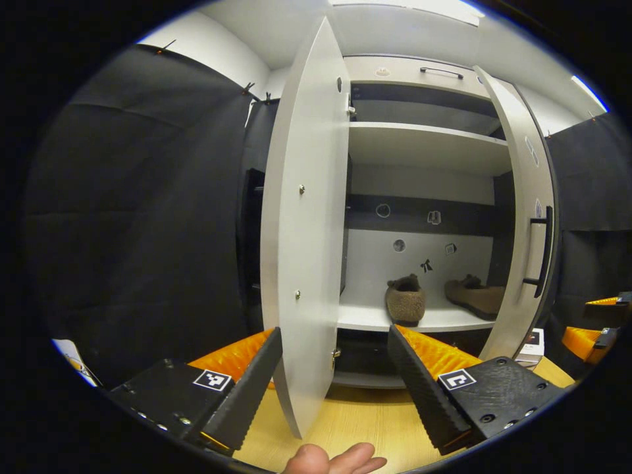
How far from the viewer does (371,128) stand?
15.21 inches

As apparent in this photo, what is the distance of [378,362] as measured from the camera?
493mm

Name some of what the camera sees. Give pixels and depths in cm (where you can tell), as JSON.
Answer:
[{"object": "dark bar handle", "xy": [547, 249]}, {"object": "shoe cabinet", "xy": [421, 141], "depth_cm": 40.5}, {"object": "small box", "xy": [531, 342]}, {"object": "light wooden floor", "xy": [356, 419]}]

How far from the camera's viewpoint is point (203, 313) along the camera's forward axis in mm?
756

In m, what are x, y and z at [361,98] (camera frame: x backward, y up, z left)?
(-0.461, 0.444, -0.113)

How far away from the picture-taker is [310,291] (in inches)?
8.25

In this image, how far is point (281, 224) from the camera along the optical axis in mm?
138

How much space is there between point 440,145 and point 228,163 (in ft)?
2.890

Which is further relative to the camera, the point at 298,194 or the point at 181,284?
the point at 181,284

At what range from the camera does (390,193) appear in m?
0.627

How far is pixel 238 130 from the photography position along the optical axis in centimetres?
91.4

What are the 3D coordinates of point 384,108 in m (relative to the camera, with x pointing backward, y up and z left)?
(-0.501, 0.445, -0.191)

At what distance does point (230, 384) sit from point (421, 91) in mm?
661

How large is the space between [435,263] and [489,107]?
23.40 inches

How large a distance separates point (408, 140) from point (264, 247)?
0.454 metres

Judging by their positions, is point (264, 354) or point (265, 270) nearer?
point (264, 354)

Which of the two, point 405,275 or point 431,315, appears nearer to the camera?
point 431,315

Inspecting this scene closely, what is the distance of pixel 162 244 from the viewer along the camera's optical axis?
614 millimetres
